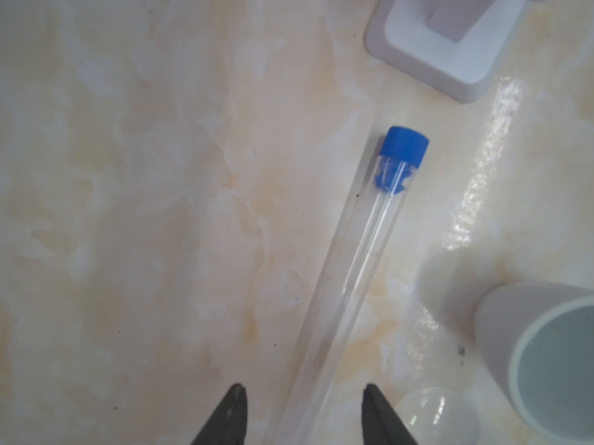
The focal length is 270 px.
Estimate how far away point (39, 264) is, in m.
0.132
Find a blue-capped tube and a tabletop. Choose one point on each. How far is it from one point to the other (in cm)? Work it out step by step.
Blue-capped tube: at (348, 287), depth ≈ 12.0 cm
Tabletop: at (90, 212), depth ≈ 12.6 cm
Gap in the image plane ≈ 12.1 cm
Depth gap = 12.6 - 12.0 = 0.6 cm
Total distance = sqrt(gap in the image plane^2 + depth gap^2) = sqrt(12.1^2 + 0.6^2) = 12.1 cm
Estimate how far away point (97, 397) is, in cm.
14.1
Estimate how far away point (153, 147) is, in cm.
11.9
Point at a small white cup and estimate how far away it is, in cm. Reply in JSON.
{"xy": [581, 363], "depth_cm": 9.2}
